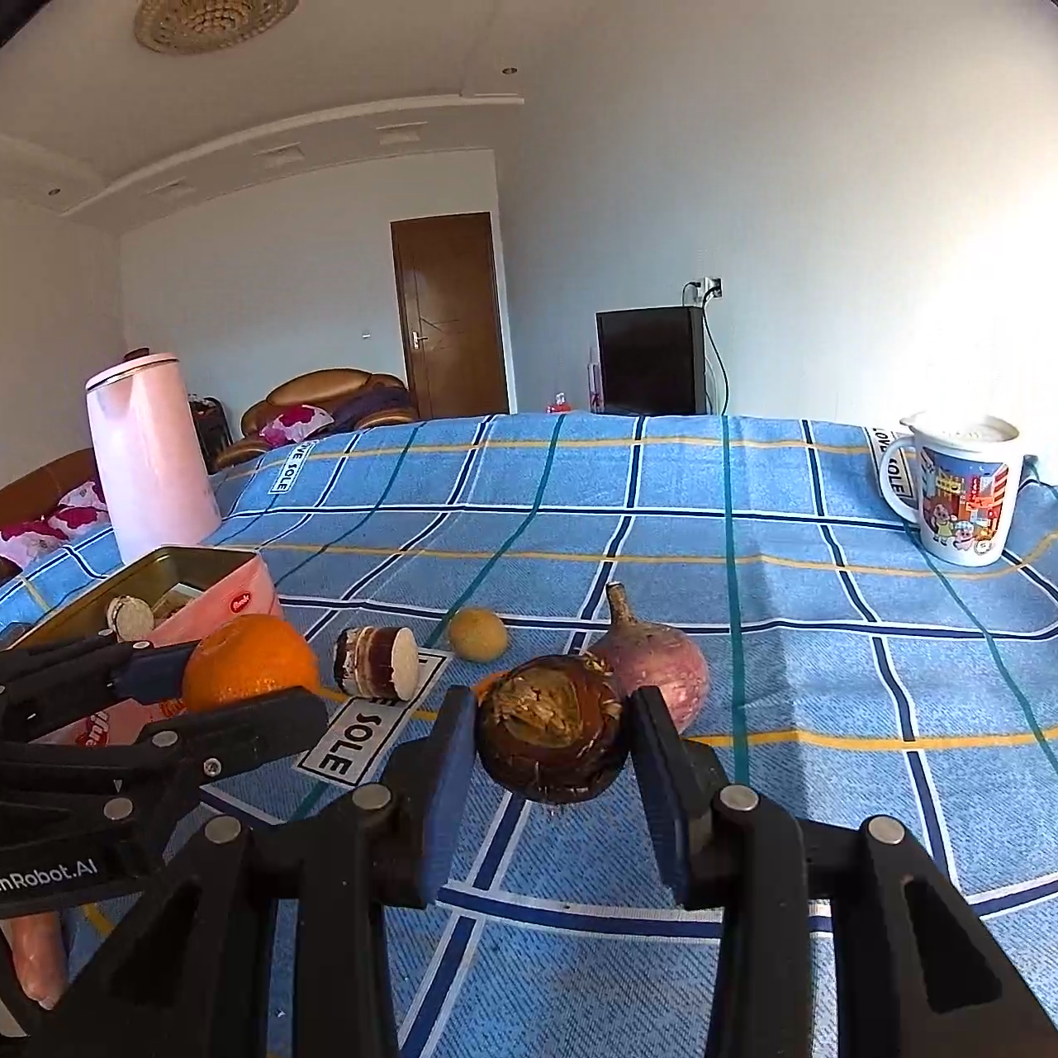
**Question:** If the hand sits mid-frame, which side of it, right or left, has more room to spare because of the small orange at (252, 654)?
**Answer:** Right

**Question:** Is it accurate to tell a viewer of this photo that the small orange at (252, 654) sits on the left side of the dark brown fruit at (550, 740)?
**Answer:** Yes

